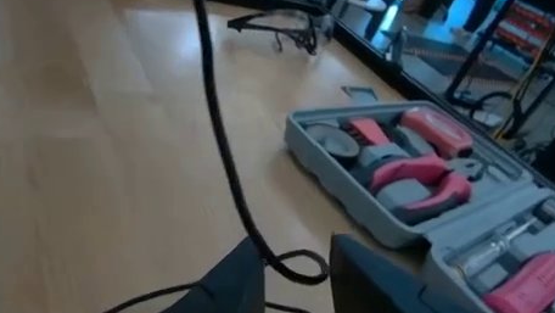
### How much more remote from the camera is the surface at (418, 175) than the surface at (191, 217) in cm? Digits only.
9.0

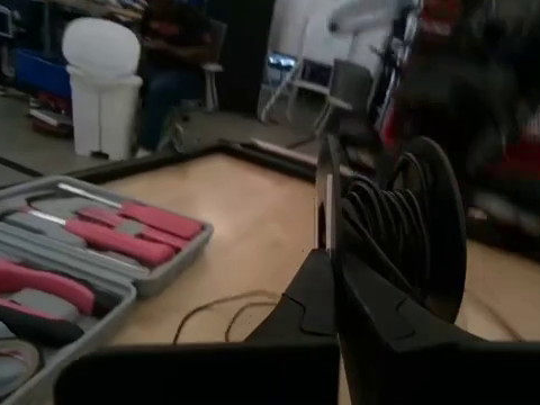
### How much more remote from the camera is the surface at (74, 68) than the surface at (39, 352) in cm? Digits only.
223.8

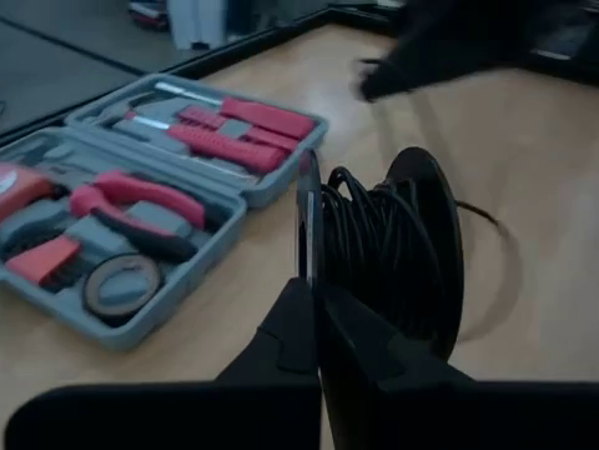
### How much more remote from the camera is the surface at (248, 81) than the surface at (513, 183) in cm? Digits only.
12.7

